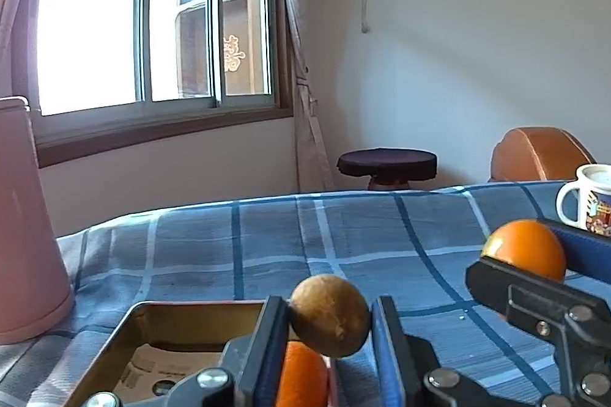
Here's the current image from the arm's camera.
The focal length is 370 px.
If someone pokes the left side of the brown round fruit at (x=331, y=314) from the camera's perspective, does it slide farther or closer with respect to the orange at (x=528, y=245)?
closer
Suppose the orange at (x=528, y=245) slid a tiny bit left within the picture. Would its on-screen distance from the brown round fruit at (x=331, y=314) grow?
no
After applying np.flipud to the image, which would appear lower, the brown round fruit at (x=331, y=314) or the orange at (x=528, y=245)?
the orange
